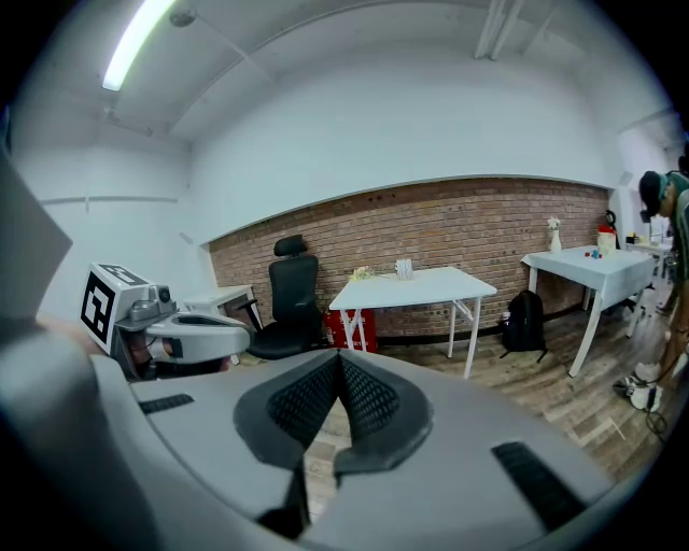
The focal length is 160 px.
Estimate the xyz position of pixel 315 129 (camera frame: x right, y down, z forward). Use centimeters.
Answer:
(-24.8, -125.0, 115.2)

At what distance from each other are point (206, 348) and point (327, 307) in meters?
1.531

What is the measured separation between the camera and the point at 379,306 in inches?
27.87

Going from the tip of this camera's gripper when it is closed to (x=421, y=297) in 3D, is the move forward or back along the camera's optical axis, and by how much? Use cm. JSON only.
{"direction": "forward", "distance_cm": 58.1}

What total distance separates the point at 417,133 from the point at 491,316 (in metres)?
1.724

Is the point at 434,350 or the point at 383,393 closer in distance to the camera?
the point at 383,393

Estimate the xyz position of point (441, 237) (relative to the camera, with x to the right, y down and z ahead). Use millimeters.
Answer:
(795, -281, 1197)

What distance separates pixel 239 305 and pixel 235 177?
140.8 centimetres

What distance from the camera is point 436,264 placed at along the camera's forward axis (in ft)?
4.101

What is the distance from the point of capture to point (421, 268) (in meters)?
1.291

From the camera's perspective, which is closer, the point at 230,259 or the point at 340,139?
the point at 340,139

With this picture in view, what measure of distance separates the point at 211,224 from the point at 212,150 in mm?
1019

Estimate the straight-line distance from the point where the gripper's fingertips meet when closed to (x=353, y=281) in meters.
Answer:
1.106

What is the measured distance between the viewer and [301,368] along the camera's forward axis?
81mm

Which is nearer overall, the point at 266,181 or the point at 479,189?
the point at 479,189

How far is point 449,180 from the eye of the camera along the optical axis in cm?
108.5

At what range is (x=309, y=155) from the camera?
121.4 cm

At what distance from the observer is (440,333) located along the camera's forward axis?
135.8 cm

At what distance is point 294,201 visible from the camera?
1.329 metres

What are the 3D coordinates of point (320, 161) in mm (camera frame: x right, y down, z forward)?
(-200, -918, 1203)

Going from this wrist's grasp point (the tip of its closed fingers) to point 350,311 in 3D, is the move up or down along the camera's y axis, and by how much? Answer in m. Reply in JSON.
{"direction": "down", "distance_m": 0.279}

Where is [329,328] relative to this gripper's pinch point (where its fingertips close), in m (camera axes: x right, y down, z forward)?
(-0.132, 0.503, 1.427)

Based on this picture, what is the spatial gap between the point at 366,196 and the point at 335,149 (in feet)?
1.562

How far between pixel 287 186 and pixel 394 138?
977 mm

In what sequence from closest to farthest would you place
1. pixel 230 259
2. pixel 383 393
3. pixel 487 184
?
pixel 383 393 < pixel 487 184 < pixel 230 259

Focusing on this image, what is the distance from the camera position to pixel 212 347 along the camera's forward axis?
0.107 metres

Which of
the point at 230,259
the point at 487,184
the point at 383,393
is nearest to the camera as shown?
the point at 383,393
